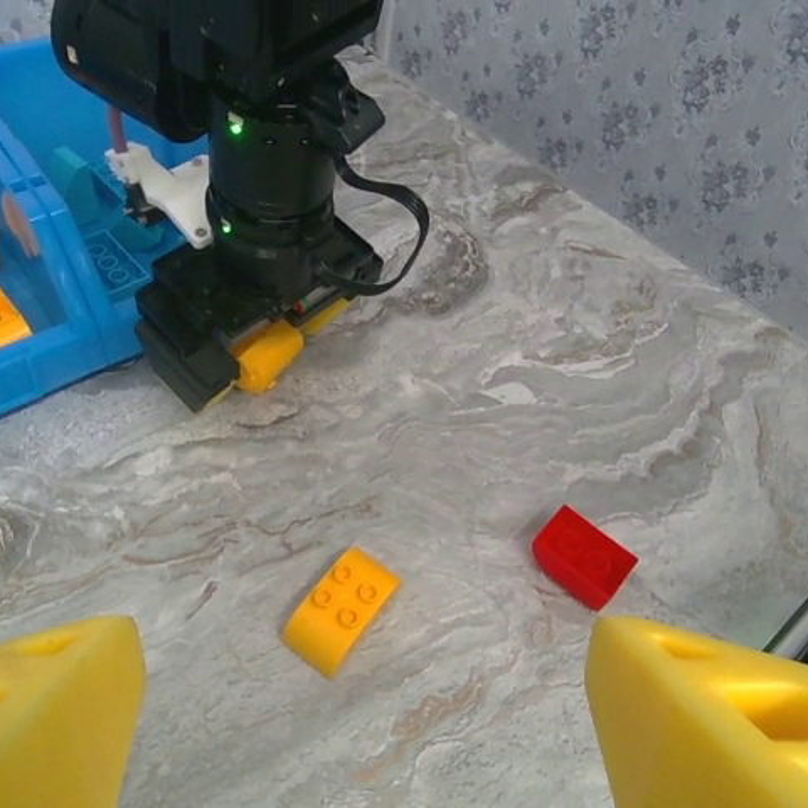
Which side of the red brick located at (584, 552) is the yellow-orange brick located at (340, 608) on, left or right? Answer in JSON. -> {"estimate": "left"}
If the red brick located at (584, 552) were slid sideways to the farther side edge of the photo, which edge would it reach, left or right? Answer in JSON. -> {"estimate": "left"}
